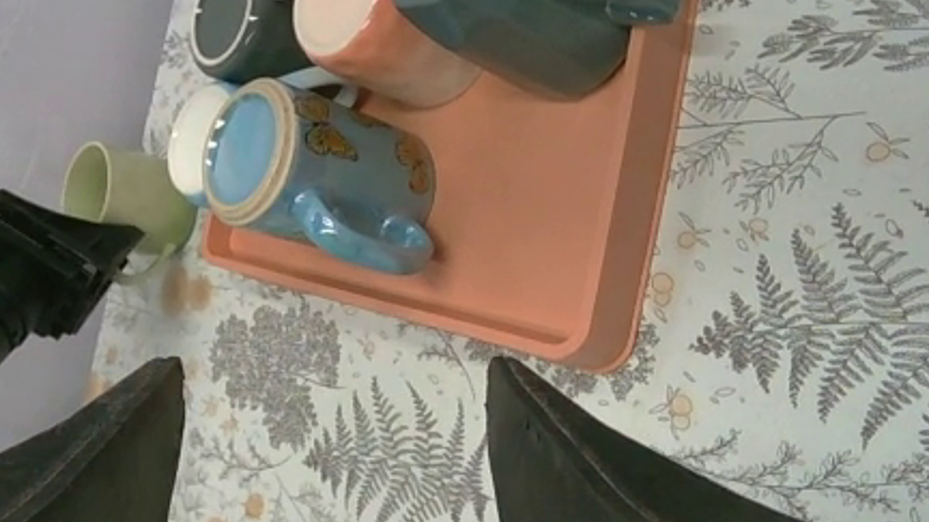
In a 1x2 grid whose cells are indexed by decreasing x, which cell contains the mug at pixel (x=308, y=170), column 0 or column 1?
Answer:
column 1
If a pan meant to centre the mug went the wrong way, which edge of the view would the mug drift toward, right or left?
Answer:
left
